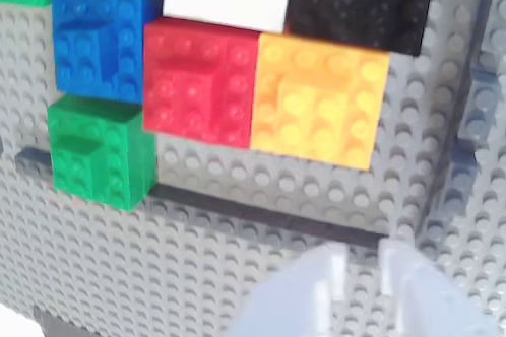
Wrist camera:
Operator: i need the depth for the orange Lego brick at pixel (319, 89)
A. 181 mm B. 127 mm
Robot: B
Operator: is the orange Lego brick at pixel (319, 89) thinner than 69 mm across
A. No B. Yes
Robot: B
